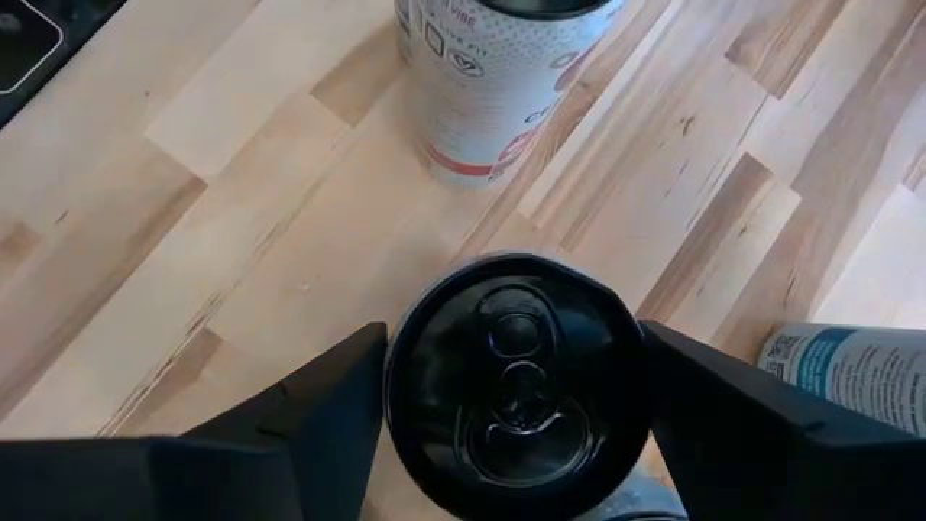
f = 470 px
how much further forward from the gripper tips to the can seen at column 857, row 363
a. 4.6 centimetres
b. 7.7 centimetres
b.
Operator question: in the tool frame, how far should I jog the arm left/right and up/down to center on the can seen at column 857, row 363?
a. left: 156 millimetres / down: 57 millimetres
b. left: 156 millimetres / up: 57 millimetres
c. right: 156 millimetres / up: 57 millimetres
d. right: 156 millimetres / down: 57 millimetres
d.
